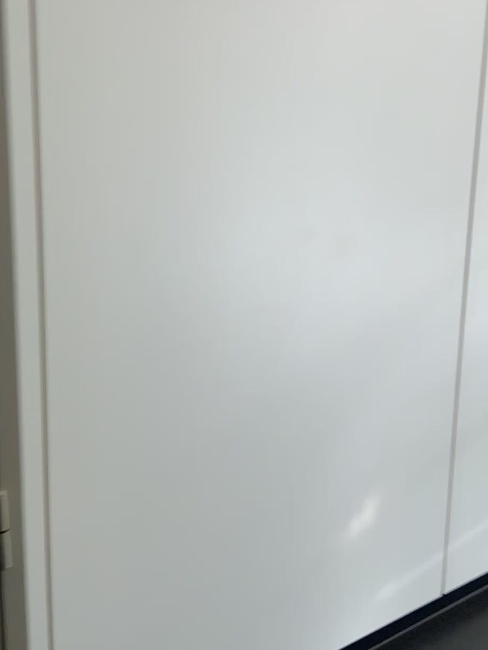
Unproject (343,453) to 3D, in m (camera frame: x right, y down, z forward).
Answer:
(0.24, 0.30, 2.00)

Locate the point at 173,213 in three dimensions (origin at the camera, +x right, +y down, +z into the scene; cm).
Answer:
(-13, -21, 157)

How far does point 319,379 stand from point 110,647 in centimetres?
69

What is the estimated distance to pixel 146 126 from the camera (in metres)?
1.49

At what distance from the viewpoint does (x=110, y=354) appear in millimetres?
1558

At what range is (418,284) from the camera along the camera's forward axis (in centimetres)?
203

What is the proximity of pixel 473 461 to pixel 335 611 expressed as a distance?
567 millimetres

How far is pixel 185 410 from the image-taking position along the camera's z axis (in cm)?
169

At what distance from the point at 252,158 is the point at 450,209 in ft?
2.06

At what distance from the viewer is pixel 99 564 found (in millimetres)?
1653

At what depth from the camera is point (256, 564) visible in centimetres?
191

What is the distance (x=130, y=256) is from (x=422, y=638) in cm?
140

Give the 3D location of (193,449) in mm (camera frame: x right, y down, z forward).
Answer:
(-100, 250, 1729)

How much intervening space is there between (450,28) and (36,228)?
108 cm

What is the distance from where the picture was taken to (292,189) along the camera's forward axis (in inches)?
67.6

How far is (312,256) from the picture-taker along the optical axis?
5.89 feet

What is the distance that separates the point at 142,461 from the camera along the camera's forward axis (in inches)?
65.3

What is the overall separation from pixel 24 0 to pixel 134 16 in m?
0.20
